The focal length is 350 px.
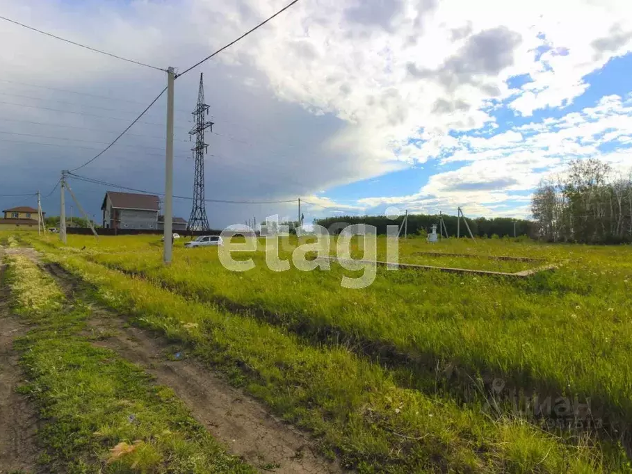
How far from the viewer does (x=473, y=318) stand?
501 centimetres

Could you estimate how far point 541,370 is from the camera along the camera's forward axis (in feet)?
10.8

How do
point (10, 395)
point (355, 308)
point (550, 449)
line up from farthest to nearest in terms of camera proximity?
point (355, 308) > point (10, 395) > point (550, 449)

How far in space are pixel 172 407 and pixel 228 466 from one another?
3.31ft

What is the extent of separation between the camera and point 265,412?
3.18m

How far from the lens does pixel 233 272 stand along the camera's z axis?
33.1 ft

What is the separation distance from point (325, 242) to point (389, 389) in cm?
1468

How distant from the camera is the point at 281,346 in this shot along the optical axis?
4.57 m

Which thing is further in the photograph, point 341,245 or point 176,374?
point 341,245

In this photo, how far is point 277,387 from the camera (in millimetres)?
3532

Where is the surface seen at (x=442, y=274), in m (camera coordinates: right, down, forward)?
(2.92, 0.86, 8.22)

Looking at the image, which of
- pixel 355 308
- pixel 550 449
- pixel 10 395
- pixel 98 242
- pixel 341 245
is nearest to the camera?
pixel 550 449

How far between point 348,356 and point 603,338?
9.08 ft

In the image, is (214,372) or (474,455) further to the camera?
(214,372)

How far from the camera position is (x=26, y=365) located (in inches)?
163

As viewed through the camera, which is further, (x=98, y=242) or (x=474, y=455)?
(x=98, y=242)

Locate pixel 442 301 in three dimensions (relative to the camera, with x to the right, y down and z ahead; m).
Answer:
(2.14, 1.11, 6.04)

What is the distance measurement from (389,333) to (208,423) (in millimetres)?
2470

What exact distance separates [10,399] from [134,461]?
2007 millimetres

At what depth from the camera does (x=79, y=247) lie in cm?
2426

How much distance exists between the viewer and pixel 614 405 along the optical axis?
2819 millimetres

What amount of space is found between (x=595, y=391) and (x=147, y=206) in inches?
2812

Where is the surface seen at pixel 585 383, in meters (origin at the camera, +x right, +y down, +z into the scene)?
(2.28, 1.24, 3.04)
